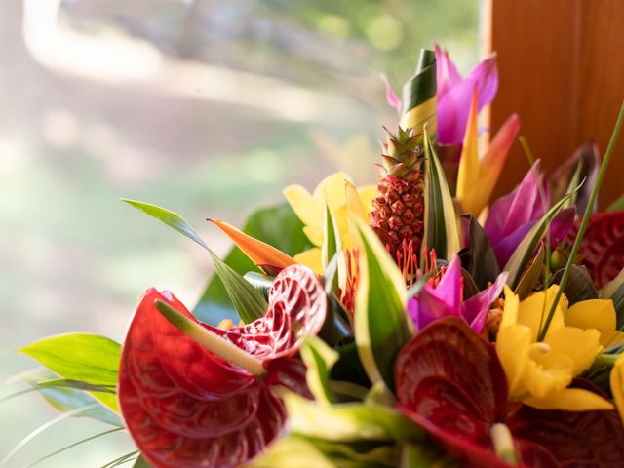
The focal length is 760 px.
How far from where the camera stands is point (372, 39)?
1.01 metres

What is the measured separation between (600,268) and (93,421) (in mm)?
654

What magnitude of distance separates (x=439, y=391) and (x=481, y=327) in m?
0.06

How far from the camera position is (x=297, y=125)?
1029 millimetres

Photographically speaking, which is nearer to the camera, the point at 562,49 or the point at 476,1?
the point at 562,49

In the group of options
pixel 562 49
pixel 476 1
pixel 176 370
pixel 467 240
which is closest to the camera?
pixel 176 370

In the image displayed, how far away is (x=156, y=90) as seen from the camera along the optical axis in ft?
3.09

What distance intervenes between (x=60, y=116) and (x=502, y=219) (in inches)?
21.7

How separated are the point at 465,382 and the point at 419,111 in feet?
0.78

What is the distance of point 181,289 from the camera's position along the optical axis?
1.03m

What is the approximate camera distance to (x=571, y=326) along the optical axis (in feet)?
1.62

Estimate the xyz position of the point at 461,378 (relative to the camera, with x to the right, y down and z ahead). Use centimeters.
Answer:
(8, 8, 41)

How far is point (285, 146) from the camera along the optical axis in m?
1.03

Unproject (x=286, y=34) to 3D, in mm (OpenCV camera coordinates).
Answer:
(-33, -255, 970)

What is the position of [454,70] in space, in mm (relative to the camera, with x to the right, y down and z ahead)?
(122, -140, 650)

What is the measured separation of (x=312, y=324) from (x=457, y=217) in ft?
0.68

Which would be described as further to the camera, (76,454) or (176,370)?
(76,454)

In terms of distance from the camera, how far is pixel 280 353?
0.43 m

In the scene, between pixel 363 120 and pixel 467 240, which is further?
pixel 363 120

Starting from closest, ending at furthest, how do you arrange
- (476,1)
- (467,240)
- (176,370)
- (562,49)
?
(176,370), (467,240), (562,49), (476,1)

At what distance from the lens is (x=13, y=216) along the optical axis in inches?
35.5

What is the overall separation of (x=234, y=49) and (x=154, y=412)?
627 millimetres

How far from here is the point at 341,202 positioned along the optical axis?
0.59m
